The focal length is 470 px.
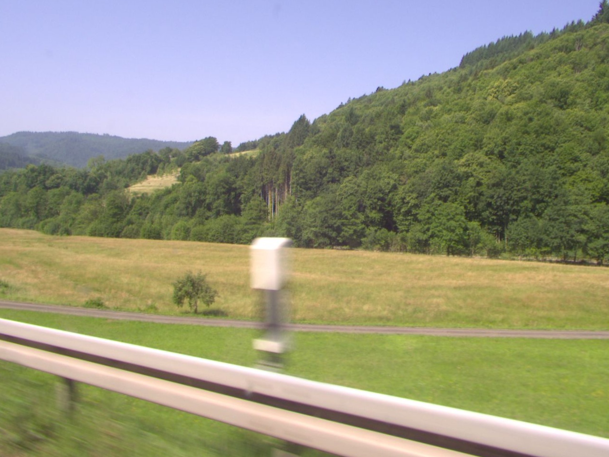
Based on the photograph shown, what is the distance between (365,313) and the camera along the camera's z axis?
172ft

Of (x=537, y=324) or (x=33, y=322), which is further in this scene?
(x=537, y=324)

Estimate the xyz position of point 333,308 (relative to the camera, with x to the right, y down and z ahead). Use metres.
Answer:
(3.39, 8.92, 54.59)

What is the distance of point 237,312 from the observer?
5235 centimetres

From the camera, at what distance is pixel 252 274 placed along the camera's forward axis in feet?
235

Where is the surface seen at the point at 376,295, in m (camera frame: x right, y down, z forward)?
(9.18, 8.19, 59.33)

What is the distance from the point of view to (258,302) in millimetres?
56986

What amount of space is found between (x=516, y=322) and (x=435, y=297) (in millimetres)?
10804

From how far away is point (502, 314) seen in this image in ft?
170

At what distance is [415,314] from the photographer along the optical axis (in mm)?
51481

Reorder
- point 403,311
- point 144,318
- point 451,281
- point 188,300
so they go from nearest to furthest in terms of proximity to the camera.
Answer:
1. point 144,318
2. point 188,300
3. point 403,311
4. point 451,281

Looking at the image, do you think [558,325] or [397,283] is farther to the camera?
[397,283]

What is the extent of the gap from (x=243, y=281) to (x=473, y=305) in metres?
30.9

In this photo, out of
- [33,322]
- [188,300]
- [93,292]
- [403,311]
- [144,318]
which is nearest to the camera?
[33,322]

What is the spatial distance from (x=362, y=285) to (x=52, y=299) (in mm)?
38018

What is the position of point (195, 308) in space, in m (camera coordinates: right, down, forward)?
(-11.70, 8.22, 50.91)

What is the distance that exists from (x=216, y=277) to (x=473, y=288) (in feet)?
120

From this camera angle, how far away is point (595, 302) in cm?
5529

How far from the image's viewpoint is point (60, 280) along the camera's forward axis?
232ft

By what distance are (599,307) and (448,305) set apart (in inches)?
678

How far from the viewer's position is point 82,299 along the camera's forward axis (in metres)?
57.6

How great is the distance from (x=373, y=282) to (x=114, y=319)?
3530 centimetres
